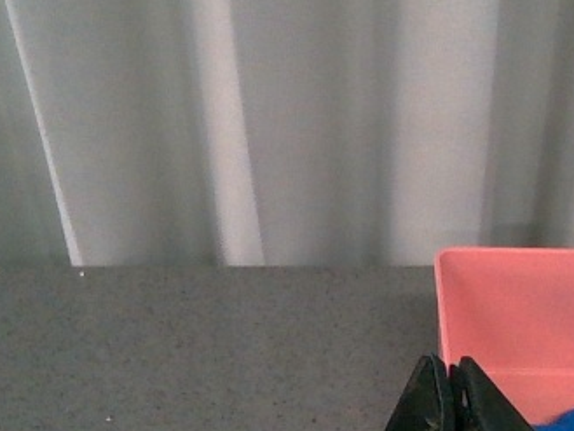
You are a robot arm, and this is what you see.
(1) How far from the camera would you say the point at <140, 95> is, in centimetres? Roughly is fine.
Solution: About 60 cm.
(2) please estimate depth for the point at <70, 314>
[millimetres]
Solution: Around 607 mm.
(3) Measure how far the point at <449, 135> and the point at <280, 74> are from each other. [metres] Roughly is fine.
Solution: Somewhere around 0.15 m.
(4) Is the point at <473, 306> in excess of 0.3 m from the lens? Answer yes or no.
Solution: Yes.
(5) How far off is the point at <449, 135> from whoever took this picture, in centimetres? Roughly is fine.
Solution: It's roughly 58 cm from the lens.
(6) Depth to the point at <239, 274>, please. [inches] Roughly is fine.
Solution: 25 in.
